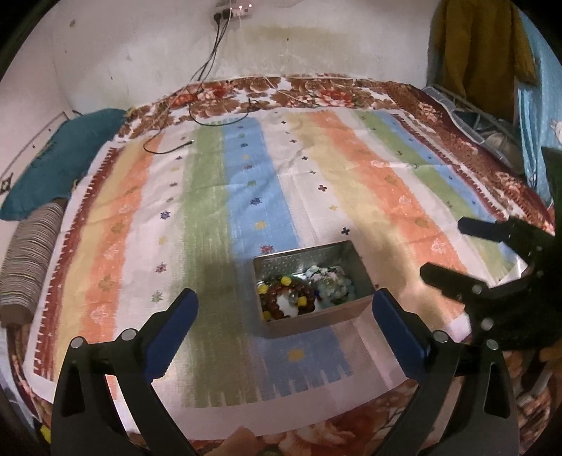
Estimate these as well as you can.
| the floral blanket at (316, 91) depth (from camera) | 80 centimeters |
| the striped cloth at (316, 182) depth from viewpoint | 45 centimeters |
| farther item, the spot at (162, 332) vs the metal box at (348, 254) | the metal box at (348, 254) |
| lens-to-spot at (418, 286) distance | 30 centimeters |
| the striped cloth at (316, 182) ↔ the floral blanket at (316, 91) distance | 62 centimeters |
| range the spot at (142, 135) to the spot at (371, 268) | 87 centimeters |
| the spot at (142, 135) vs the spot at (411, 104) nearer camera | the spot at (142, 135) |
